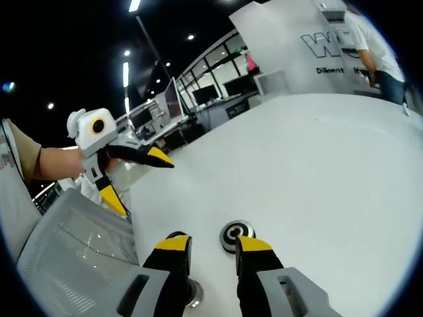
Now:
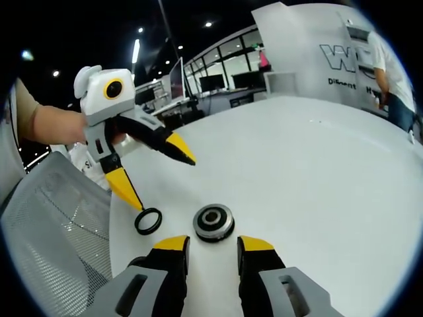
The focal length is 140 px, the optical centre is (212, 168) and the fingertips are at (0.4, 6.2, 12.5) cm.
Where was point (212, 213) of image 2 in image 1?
[236, 229]
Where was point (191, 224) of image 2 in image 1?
[218, 239]
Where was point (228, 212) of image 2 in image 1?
[248, 226]
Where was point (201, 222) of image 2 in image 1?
[227, 237]
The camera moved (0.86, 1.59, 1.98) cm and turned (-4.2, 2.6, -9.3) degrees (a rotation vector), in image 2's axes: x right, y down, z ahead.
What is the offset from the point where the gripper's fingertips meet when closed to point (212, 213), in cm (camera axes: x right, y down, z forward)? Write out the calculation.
Match in image 1: (236, 229)
Lens distortion: small
Corrected for the turn = (236, 229) rotated by (4.2, -2.6, 9.3) degrees = (220, 219)
Parallax in x = 220 − 212 = 8 px, too small to triangulate
Depth by eye ≈ 14.2 cm
Right of the camera ≈ 0.0 cm
Down from the camera ≈ 4.8 cm
From the fingertips = (right, down, depth) − fingertips = (0.0, 4.8, 14.2) − (0.4, 6.2, 12.5) = (-0.4, -1.4, 1.7) cm
Between the fingers? no
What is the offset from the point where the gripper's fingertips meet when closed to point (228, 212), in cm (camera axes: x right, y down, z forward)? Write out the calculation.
Match in image 1: (248, 226)
Lens distortion: small
Corrected for the turn = (248, 226) rotated by (4.2, -2.6, 9.3) degrees = (232, 218)
Parallax in y = 218 − 212 = 6 px, too small to triangulate
Depth by eye ≈ 13.9 cm
Right of the camera ≈ 1.6 cm
Down from the camera ≈ 4.6 cm
From the fingertips = (right, down, depth) − fingertips = (1.6, 4.6, 13.9) − (0.4, 6.2, 12.5) = (1.2, -1.6, 1.4) cm
Between the fingers? maybe
